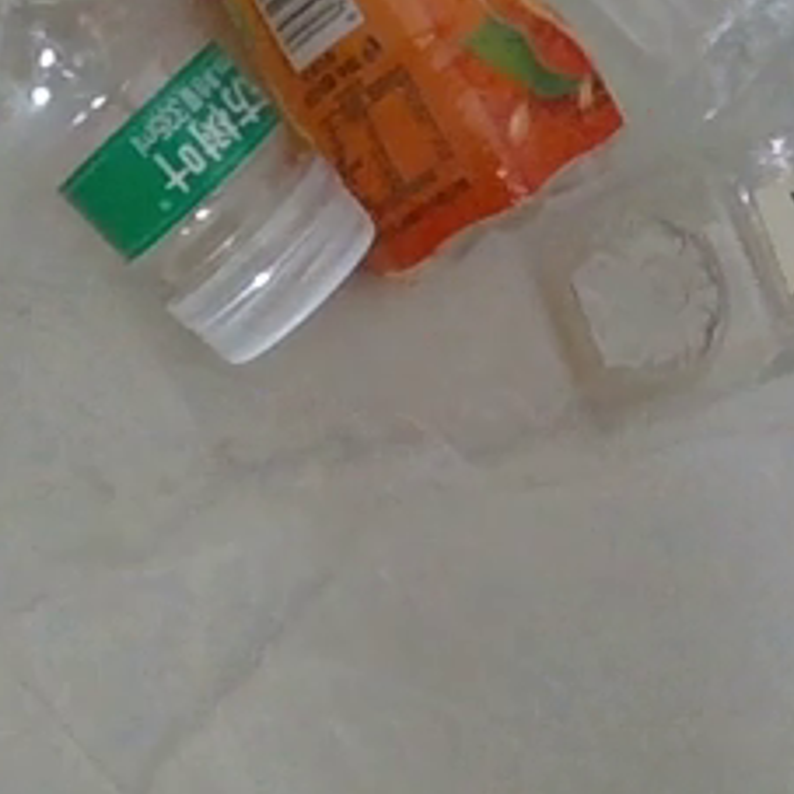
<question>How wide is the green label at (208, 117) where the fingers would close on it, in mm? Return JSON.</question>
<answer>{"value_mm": 18}</answer>
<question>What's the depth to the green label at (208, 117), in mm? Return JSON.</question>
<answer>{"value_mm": 240}</answer>
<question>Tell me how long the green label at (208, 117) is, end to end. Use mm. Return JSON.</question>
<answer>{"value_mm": 38}</answer>
